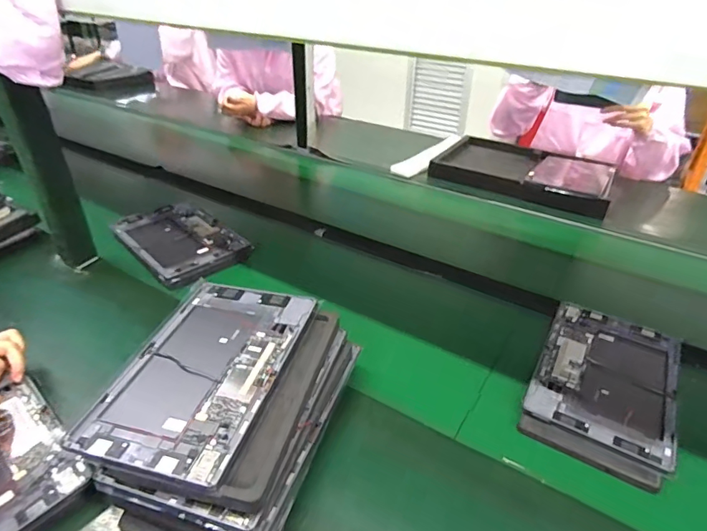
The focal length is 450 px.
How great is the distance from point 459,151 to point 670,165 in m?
0.52

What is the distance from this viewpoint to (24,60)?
22.62 inches

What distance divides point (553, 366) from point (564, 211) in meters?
0.55

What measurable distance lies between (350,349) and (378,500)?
0.556 feet

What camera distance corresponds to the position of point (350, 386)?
0.55m

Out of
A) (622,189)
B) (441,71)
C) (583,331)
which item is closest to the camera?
(583,331)

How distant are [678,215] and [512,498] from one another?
214.9 centimetres

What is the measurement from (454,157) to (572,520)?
3.103ft

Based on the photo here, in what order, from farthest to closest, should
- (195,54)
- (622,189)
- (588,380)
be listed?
(195,54) > (622,189) > (588,380)

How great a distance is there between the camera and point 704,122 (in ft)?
7.15

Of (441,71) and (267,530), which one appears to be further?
(441,71)

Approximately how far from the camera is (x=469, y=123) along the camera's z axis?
2662mm

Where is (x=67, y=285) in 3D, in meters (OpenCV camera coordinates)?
(-0.497, 0.035, 0.790)

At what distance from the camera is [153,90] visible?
240.9 cm

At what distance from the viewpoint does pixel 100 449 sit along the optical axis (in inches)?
16.39

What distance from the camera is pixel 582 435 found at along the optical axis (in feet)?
1.71

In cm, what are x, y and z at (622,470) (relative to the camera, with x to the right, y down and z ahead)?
(29.4, 22.4, 49.0)

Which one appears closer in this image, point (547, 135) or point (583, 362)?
point (583, 362)

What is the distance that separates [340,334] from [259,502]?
21.7 cm

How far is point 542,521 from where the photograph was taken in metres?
0.47

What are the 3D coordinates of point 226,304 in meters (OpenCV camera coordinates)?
(-0.161, 0.050, 0.572)

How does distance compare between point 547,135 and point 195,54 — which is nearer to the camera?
point 547,135

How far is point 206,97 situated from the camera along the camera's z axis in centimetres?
256.1
